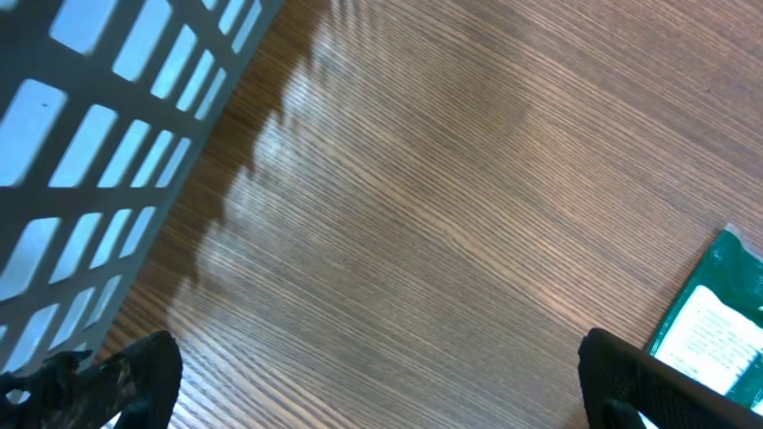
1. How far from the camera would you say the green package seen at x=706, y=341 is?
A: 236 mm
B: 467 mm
A: 236 mm
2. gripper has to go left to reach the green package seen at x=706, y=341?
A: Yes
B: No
B: No
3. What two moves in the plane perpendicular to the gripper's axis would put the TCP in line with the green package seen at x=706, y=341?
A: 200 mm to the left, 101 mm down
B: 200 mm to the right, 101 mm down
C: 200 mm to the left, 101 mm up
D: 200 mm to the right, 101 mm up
B: 200 mm to the right, 101 mm down
